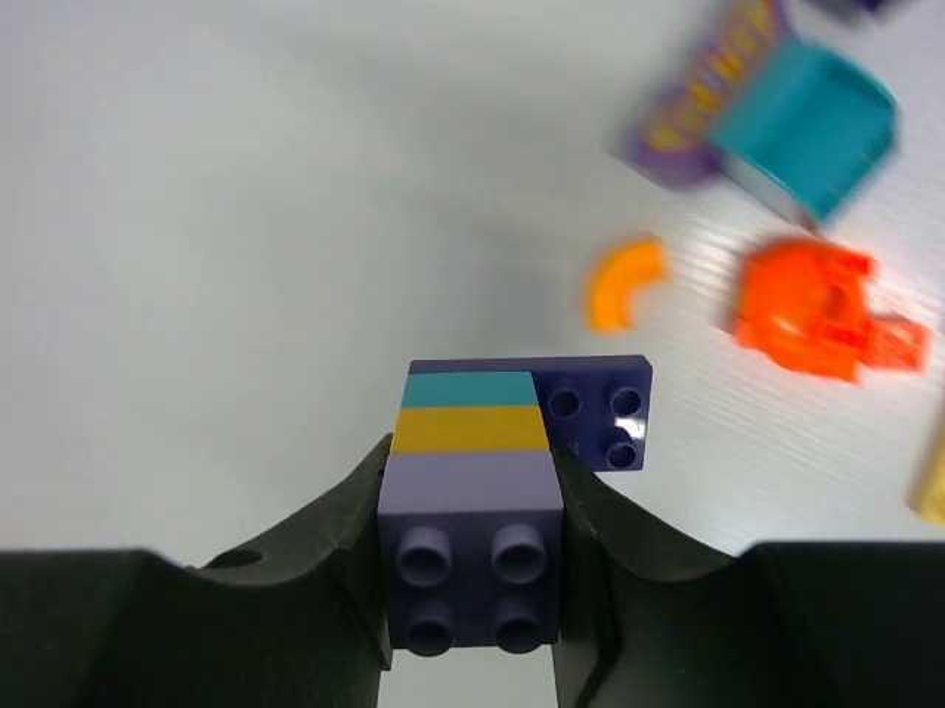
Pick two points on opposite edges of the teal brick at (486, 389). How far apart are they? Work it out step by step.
Physical size ~ 3.0 cm
Opposite edges: (404, 391), (533, 388)
Size in the image = sqrt((533 - 404)**2 + (391 - 388)**2) = 129 px
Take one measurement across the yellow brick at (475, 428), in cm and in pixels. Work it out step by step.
Physical size ~ 3.0 cm
Opposite edges: (394, 431), (542, 427)
Size in the image = sqrt((542 - 394)**2 + (431 - 427)**2) = 148 px
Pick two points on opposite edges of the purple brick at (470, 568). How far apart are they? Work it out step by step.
Physical size ~ 3.4 cm
Opposite edges: (469, 453), (472, 645)
Size in the image = sqrt((472 - 469)**2 + (645 - 453)**2) = 192 px
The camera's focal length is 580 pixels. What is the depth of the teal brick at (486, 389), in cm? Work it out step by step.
Depth = focal length * physical size / size in the image = 580 * 3.0 / 129 = 13.5 cm
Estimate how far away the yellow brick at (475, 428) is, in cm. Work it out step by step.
Depth = focal length * physical size / size in the image = 580 * 3.0 / 148 = 11.8 cm
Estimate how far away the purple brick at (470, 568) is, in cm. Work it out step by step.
Depth = focal length * physical size / size in the image = 580 * 3.4 / 192 = 10.3 cm
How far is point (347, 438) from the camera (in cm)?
27.7
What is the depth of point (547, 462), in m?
0.108
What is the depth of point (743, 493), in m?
0.233
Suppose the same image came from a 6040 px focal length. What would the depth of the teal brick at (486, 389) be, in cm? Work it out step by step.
Depth = focal length * physical size / size in the image = 6040 * 3.0 / 129 = 140.5 cm
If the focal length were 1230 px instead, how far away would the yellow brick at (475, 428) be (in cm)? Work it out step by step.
Depth = focal length * physical size / size in the image = 1230 * 3.0 / 148 = 24.9 cm
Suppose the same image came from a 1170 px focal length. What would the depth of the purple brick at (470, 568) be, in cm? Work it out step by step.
Depth = focal length * physical size / size in the image = 1170 * 3.4 / 192 = 20.7 cm
